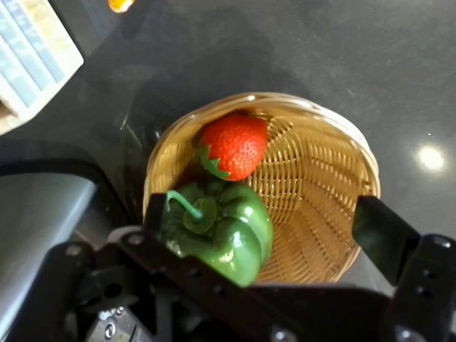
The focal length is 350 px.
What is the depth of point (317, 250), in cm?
28.3
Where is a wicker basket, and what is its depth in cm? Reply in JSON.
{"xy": [317, 223], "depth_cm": 28.2}
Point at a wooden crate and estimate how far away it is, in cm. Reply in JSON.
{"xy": [13, 42], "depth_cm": 18.4}
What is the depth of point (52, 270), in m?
0.098
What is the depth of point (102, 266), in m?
0.110
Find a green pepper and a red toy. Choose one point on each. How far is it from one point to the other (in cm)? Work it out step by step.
Green pepper: at (233, 232), depth ~ 22.3 cm
Red toy: at (239, 145), depth ~ 22.2 cm
Gap across the image ~ 5.6 cm
Depth gap = 22.3 - 22.2 = 0.1 cm
Distance = sqrt(gap across the image**2 + depth gap**2) = sqrt(5.6**2 + 0.1**2) = 5.6 cm
